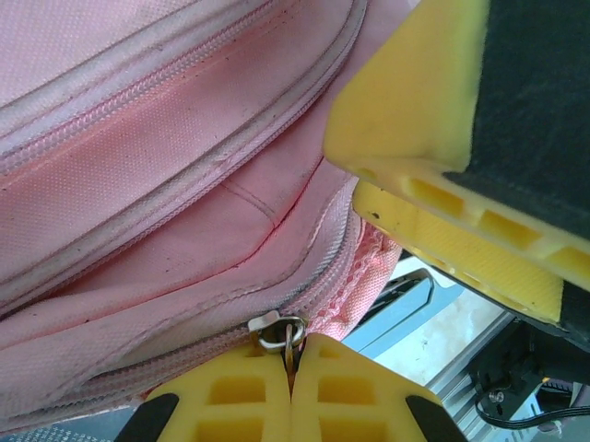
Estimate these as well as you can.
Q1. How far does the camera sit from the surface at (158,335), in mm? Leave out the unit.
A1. 76

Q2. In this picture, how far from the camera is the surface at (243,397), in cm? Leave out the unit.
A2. 7.3

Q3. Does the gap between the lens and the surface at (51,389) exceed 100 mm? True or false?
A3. False.

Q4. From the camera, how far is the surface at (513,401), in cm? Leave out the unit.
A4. 35.1

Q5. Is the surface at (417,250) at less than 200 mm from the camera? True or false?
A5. True.

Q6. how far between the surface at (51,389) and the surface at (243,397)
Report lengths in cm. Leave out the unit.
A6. 3.9

